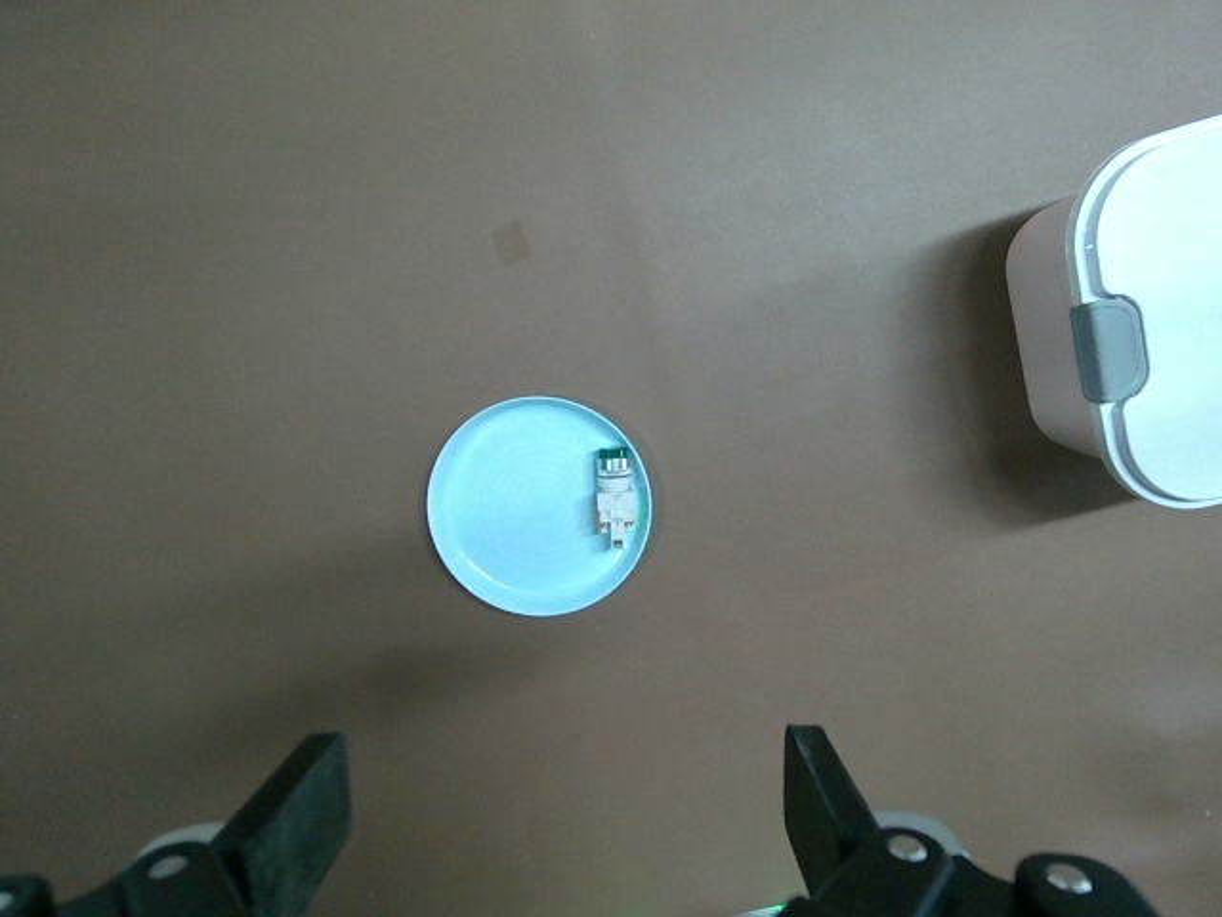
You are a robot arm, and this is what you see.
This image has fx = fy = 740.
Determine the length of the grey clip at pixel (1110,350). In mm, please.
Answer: Looks like 66 mm.
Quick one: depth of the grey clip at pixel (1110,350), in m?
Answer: 0.456 m, roughly.
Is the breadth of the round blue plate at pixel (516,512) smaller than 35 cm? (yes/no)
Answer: yes
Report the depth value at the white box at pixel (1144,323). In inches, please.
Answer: It's 17.8 in away.
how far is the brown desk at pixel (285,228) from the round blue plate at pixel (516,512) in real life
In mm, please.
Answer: roughly 294 mm
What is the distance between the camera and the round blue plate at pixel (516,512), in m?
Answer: The depth is 0.624 m.
